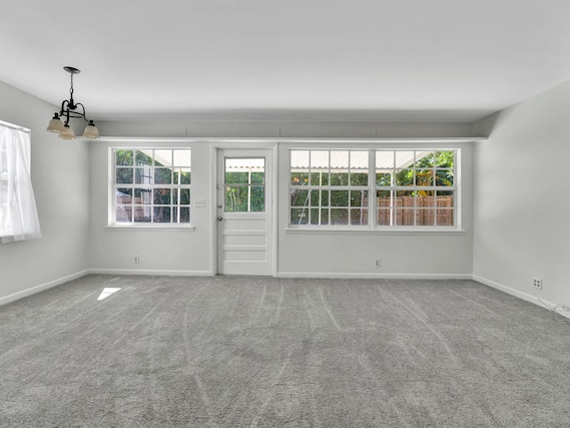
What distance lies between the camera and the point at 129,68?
3.28m

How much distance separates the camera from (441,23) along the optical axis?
247cm

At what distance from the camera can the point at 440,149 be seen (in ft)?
17.4

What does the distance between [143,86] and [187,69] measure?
0.82 meters

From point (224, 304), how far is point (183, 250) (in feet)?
6.10

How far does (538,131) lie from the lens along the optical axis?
3.93 meters

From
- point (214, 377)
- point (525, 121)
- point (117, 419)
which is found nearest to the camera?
point (117, 419)

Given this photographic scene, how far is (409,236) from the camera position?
5.28 m

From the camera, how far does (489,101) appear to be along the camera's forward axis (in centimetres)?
428

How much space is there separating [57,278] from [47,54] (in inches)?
121

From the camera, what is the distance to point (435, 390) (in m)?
2.03

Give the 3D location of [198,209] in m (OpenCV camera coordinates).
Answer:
(-1.42, -0.07, 5.34)

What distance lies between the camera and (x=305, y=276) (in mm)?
5255

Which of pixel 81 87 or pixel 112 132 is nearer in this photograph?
pixel 81 87

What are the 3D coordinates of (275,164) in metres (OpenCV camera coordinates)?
(-0.15, -0.79, 5.28)

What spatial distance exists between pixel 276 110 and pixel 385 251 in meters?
2.77

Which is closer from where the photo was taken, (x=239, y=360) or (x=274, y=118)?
(x=239, y=360)

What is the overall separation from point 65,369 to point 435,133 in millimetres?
5469

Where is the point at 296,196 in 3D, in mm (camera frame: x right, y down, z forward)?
(181, -283, 5421)

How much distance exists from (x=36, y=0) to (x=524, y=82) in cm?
454

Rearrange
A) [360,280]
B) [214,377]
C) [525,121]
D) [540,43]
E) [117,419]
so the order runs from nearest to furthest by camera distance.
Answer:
[117,419]
[214,377]
[540,43]
[525,121]
[360,280]

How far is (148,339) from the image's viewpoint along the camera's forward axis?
2759 mm

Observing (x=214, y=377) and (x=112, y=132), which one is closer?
(x=214, y=377)
